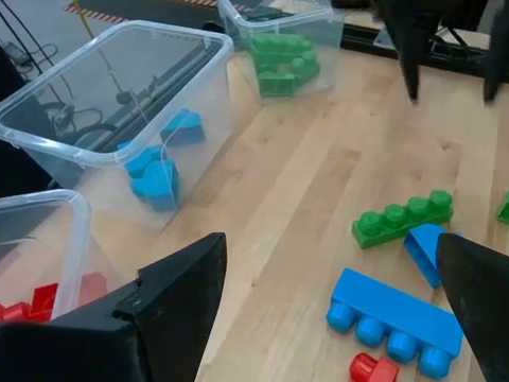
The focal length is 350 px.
(1) Based on the hand-eye camera, up or down to aim at the blue block at (422, 329)?
Solution: The answer is down.
(2) After going 100 mm forward, am I still short of the small red block at (16, 313)? Yes or no?
Solution: yes
(3) how much do we shift the wrist sideways to center the fingers on the blue block at (422, 329)
Give it in millimetres.
Solution: 111 mm to the right, roughly.
